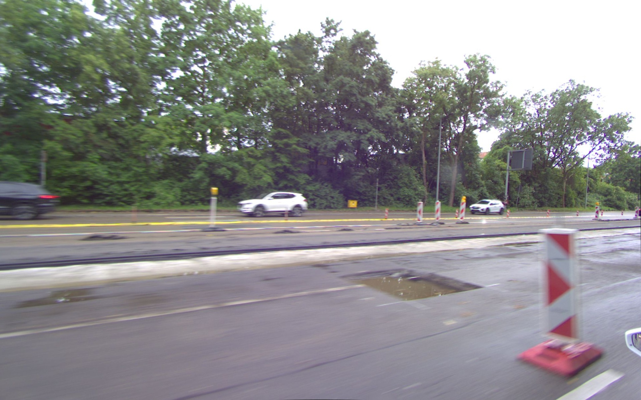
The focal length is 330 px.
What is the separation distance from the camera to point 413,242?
11167 mm

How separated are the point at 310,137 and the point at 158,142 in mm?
11629

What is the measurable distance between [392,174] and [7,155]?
2934 centimetres

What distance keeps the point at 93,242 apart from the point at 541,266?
392 inches

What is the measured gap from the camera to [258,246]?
9.04 metres

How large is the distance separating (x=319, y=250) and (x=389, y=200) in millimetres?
24833

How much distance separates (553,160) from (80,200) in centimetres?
5795

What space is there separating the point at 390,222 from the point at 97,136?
18.7 m

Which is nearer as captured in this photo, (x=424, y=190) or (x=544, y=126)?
(x=424, y=190)

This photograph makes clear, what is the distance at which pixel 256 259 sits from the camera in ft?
25.9

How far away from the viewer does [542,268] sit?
343cm

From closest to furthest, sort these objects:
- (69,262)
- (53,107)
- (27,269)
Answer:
(27,269)
(69,262)
(53,107)

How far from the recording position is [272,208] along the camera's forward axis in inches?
839

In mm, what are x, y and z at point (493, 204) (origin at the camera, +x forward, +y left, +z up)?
(34494, -17923, -165)

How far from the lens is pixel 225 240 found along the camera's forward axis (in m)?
9.86

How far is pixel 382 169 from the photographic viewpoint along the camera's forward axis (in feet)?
124

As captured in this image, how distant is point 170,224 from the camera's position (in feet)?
45.7

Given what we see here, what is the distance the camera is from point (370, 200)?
32466mm

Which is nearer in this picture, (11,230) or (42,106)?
(11,230)

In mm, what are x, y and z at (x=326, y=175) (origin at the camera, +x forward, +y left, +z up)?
(36192, -332, 2828)

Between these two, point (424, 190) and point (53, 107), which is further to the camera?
point (424, 190)

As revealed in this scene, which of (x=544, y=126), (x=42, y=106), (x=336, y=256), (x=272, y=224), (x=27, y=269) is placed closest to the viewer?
(x=27, y=269)

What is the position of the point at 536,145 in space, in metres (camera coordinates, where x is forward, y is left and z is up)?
(47.15, -30.55, 7.93)
